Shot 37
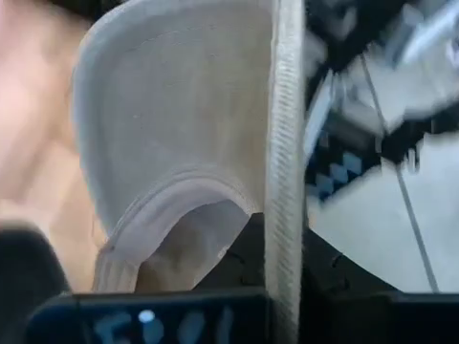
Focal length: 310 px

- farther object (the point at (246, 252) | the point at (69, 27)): The point at (69, 27)
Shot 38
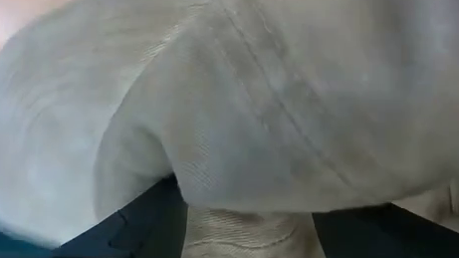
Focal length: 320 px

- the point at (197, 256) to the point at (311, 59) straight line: 0.074 m
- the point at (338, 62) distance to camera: 0.073 m
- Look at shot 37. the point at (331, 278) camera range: 0.062 m
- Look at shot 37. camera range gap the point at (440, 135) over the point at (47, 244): 0.226 m
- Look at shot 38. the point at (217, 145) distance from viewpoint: 0.081 m
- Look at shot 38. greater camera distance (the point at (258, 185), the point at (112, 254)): The point at (258, 185)
